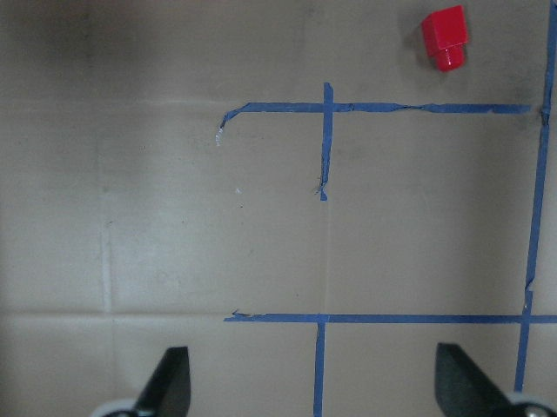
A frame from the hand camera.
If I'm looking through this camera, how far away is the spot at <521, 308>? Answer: About 18.6 inches.
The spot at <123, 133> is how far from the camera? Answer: About 17.5 inches.
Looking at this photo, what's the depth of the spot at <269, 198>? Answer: About 17.9 inches.
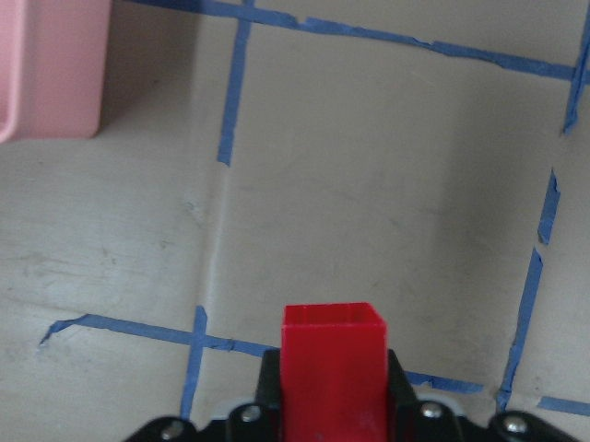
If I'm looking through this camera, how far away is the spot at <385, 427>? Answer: About 5.2 inches.
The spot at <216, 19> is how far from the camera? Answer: About 12.8 inches.
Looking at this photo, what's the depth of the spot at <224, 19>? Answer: About 12.8 inches.
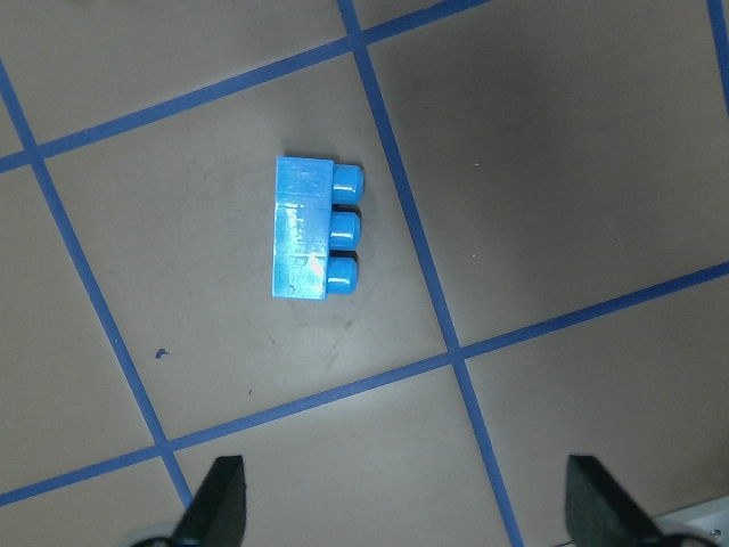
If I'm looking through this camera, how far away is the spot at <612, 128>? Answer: About 14.7 inches.
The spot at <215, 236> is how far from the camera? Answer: About 15.2 inches.
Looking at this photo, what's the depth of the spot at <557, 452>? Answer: About 16.7 inches.
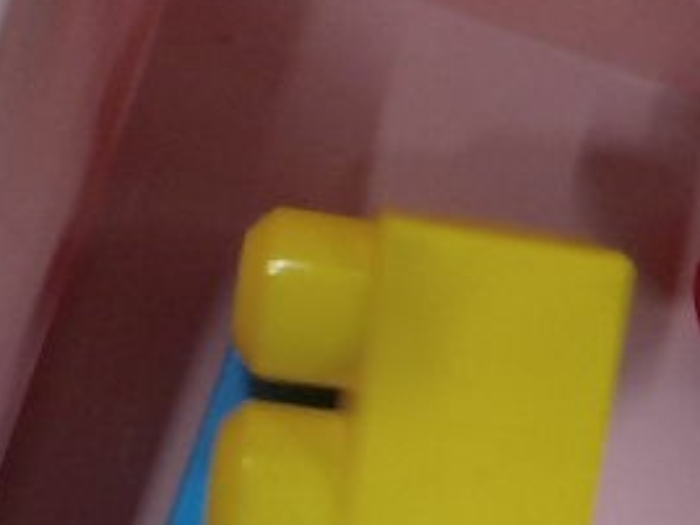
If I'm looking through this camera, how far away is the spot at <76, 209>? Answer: About 9.3 inches.
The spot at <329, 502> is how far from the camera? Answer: About 7.6 inches.
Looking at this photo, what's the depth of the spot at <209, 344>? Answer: About 9.8 inches.
